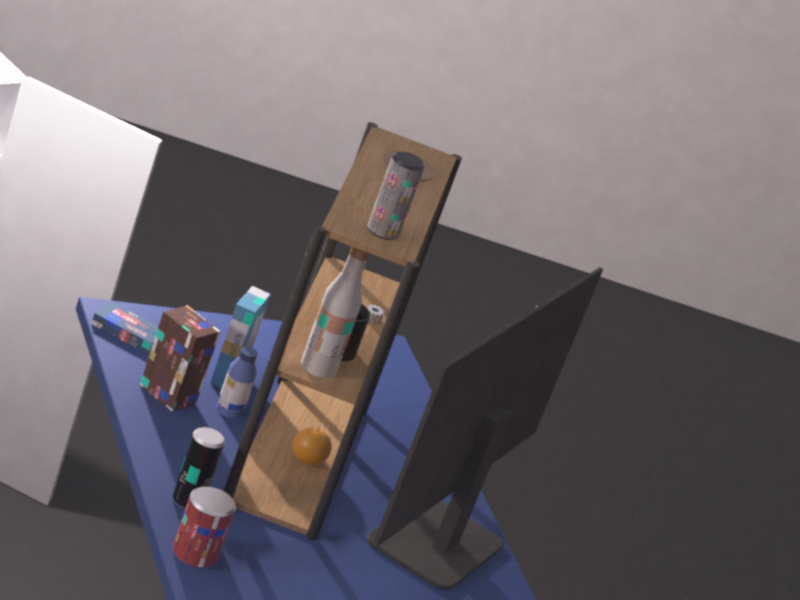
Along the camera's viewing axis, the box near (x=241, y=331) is 4.28 metres out.
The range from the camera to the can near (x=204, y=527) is 3.82 metres.
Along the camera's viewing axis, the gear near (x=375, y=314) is 4.13 metres out.
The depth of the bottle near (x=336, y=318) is 3.88 metres.
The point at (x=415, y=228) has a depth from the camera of 3.89 metres.
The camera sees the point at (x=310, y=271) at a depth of 3.82 metres.
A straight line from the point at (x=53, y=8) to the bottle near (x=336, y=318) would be 3.28 metres long.
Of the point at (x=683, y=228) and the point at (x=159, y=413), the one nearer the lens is the point at (x=159, y=413).
